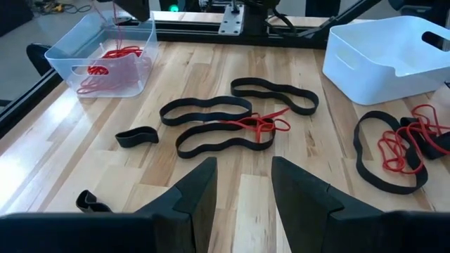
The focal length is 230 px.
1. Shift needed to aim at the white basket at (384, 67), excluding any forward motion? Report lengths in metres. Use a full sentence.
Move 0.212 m right and 0.028 m up to align with the white basket at (384, 67).
2. How far in front of the end effector tip, along its axis, is the white basket at (384, 67)? Report lengths in metres. Tell me briefly.
0.232 m in the pointing direction.
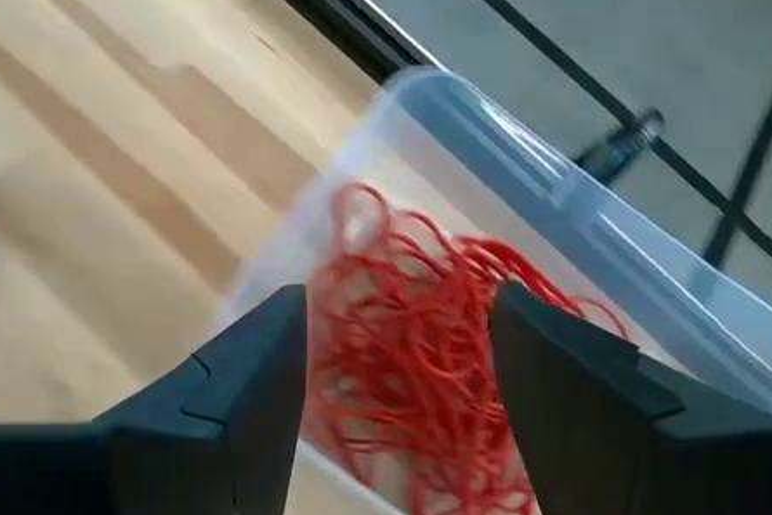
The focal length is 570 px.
3. How far in front of the end effector tip, along its axis, is the whitish shallow plastic basket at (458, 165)? Report lengths in metres. Tell me briefly.
0.191 m in the pointing direction.
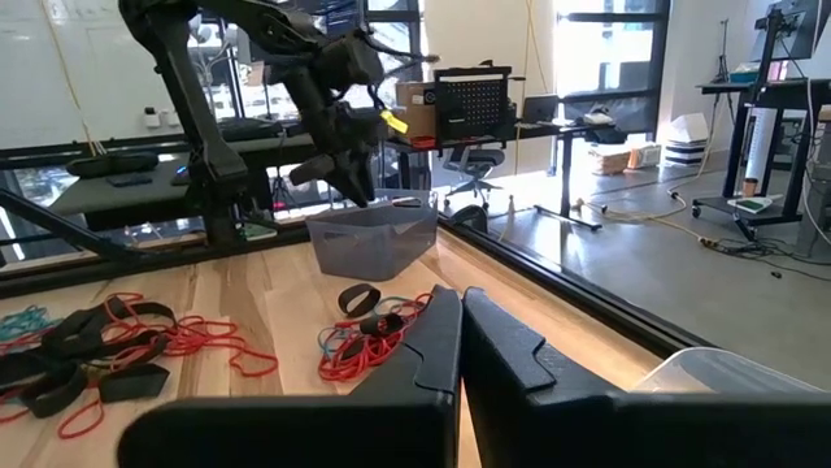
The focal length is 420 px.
4. How far in front of the end effector tip, along its axis, is the grey basket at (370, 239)? Report lengths in metres. Tell me briefly.
0.418 m in the pointing direction.
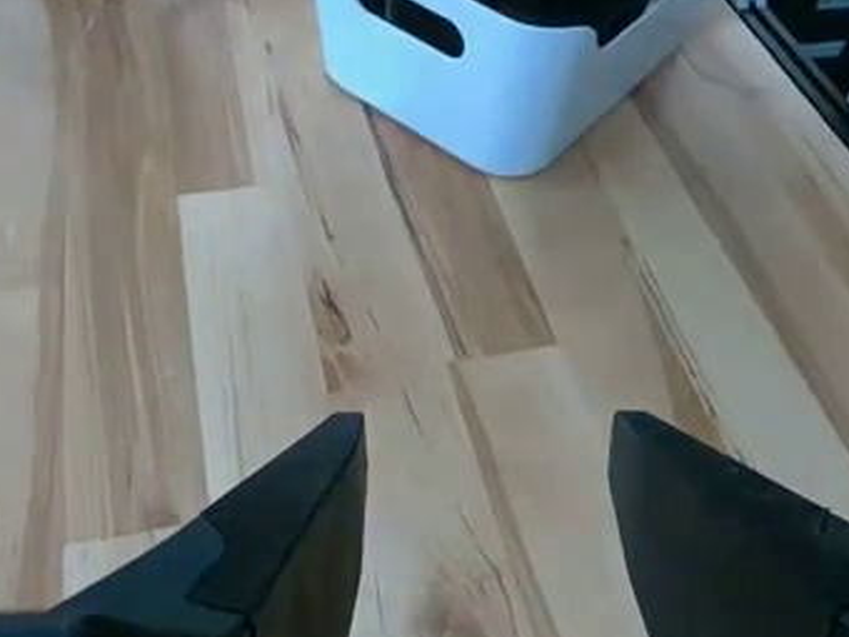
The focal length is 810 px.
5. How far in front of the end effector tip, along its axis, is the white basket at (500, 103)? Report lengths in metres. Tell me briefly.
0.234 m in the pointing direction.
